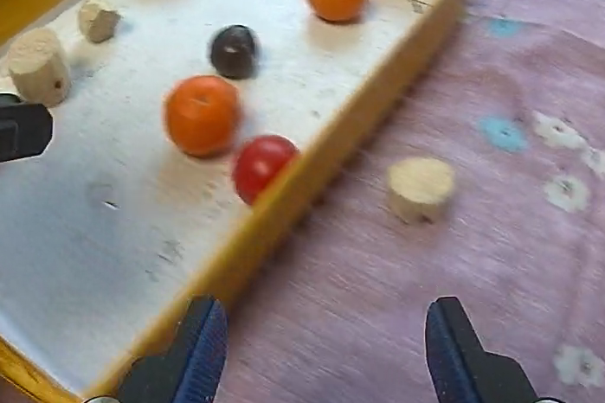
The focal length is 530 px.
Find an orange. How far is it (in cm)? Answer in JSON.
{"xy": [197, 112], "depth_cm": 22.0}
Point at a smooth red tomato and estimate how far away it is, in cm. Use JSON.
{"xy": [265, 155], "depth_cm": 20.4}
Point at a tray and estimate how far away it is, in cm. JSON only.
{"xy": [77, 257], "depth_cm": 20.4}
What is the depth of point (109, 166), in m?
0.235
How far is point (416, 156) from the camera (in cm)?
23.8
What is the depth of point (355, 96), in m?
0.204
